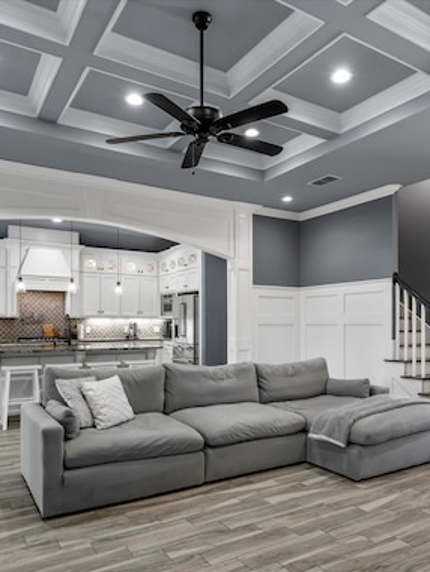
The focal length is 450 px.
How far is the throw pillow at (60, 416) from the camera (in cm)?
310.0
